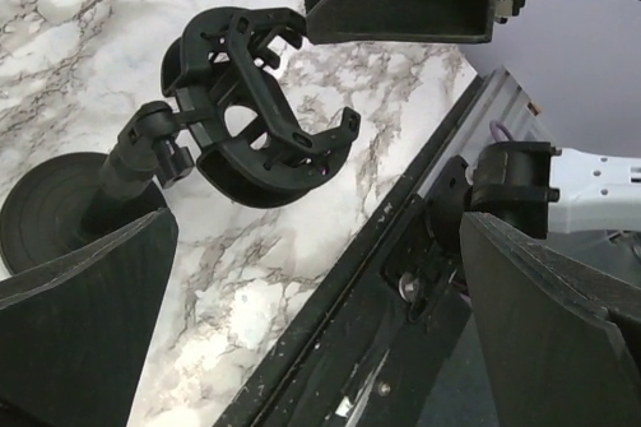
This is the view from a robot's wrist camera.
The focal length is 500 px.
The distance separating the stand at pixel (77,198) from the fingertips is 10.4 in.
